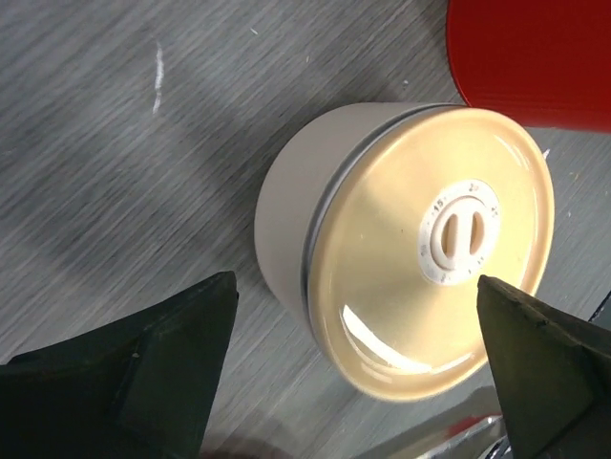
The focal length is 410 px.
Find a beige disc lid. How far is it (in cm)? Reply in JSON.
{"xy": [439, 217], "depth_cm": 14.7}
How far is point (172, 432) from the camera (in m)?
0.099
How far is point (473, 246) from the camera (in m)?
0.162
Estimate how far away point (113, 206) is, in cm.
15.4
